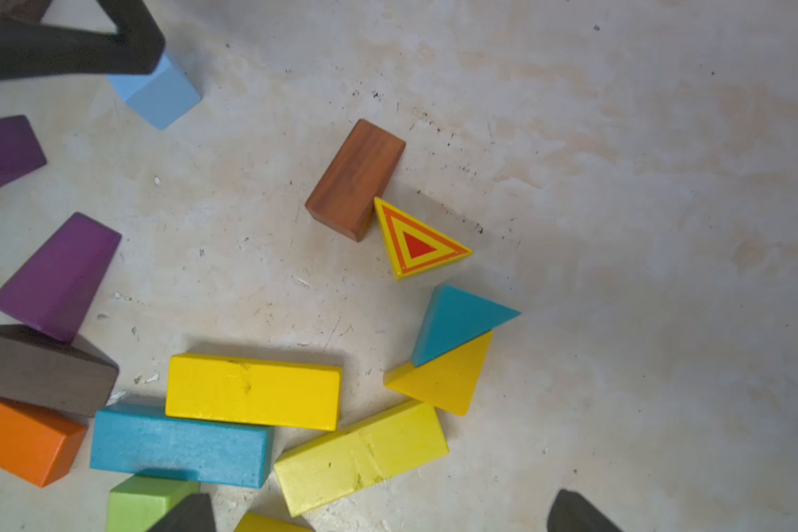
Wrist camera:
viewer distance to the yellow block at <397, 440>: 7.2 in.
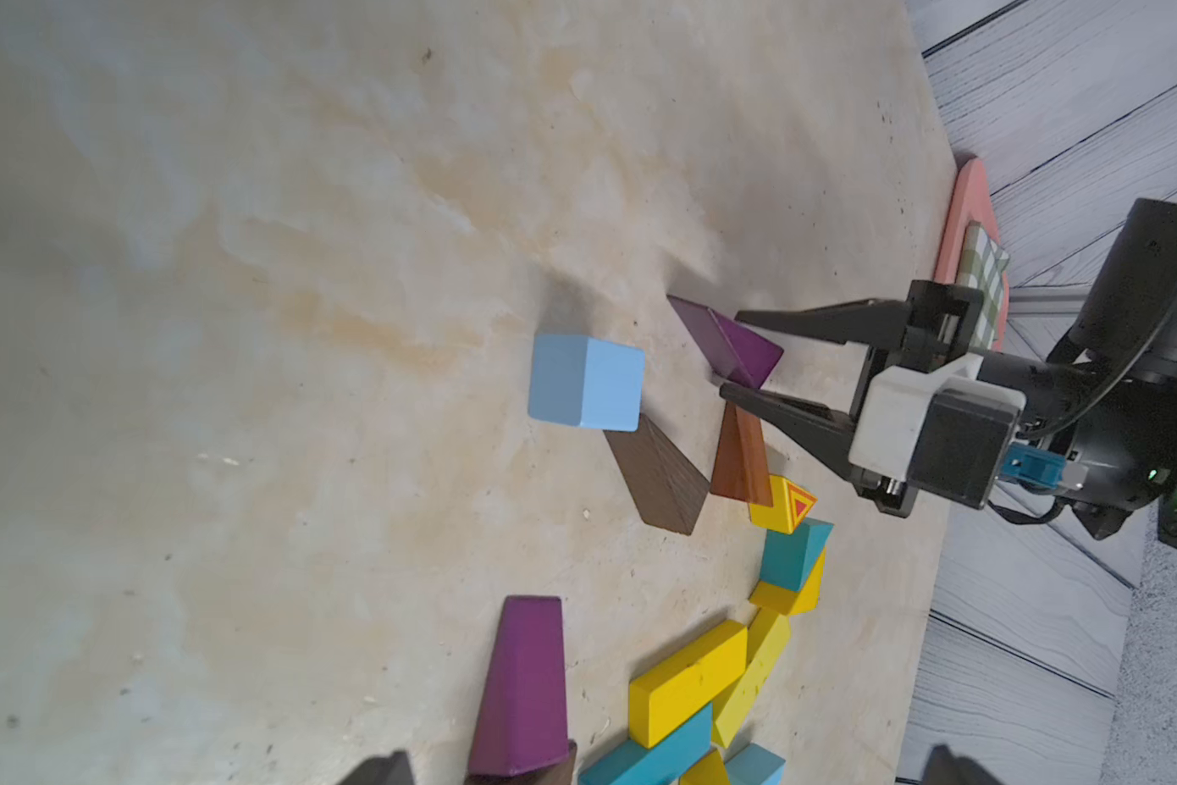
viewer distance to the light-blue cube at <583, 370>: 7.8 in.
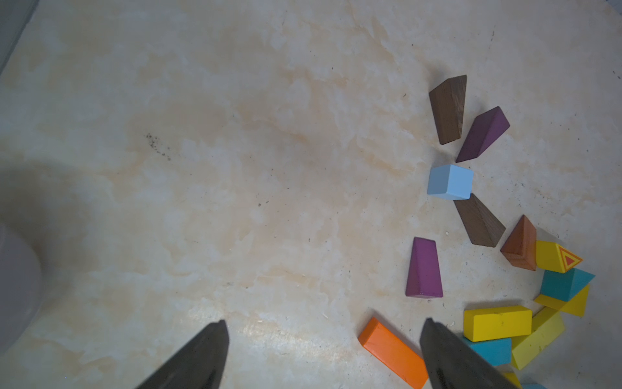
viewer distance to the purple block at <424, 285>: 9.1 in.
